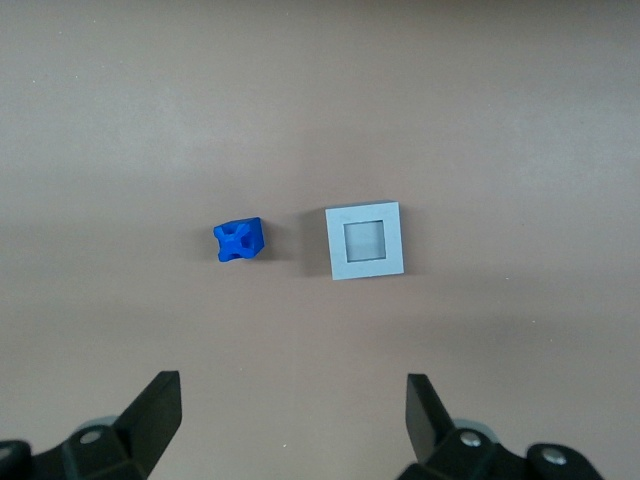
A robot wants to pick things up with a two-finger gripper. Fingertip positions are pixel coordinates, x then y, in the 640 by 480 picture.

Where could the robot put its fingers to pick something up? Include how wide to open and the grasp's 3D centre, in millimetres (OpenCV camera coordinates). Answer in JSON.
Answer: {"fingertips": [[232, 263], [233, 217]], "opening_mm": 60, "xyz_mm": [-119, 0, 501]}

